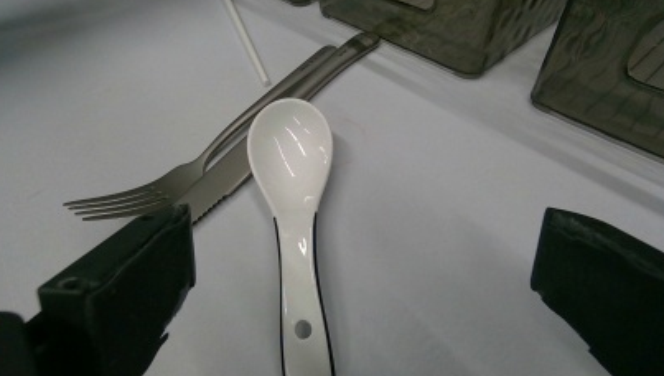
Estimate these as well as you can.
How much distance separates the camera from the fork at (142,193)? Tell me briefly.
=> Its depth is about 18.3 centimeters.
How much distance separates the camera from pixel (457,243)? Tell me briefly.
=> Its depth is about 15.1 centimeters.
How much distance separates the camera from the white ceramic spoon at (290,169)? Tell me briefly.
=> Its depth is about 17.1 centimeters.
